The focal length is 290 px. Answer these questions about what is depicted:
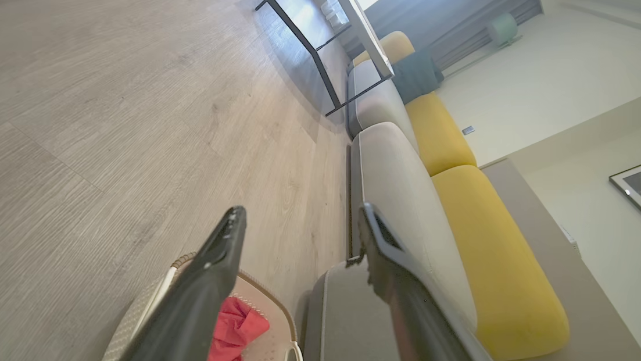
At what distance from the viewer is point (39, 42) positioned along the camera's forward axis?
0.519 m

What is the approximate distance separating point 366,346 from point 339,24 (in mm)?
3556

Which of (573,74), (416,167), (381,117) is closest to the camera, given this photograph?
(416,167)

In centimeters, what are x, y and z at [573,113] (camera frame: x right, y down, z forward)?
(199.7, -53.2, 222.4)

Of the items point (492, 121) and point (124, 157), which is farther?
point (492, 121)

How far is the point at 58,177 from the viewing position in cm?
45.9

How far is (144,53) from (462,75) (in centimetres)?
379.5

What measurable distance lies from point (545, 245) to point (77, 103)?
87.73 inches

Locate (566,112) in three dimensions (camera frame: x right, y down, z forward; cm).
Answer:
(197.2, -54.7, 226.8)

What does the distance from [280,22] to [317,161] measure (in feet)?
3.666

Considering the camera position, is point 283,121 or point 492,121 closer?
point 283,121

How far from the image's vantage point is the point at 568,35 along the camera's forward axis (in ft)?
9.584

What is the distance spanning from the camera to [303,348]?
30.14 inches

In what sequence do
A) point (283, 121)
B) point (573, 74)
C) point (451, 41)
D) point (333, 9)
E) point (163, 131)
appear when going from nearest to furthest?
point (163, 131)
point (283, 121)
point (573, 74)
point (333, 9)
point (451, 41)

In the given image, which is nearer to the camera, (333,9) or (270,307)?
(270,307)

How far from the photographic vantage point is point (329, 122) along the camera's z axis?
1.832 meters

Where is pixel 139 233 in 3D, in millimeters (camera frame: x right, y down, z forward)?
(-355, 105, 537)

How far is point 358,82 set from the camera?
257.1cm

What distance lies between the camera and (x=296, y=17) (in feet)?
7.438

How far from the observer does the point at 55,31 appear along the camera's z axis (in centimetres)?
55.7

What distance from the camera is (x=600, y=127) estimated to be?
6.930ft

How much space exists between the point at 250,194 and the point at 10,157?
1.766 feet

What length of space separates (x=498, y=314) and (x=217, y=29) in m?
1.750
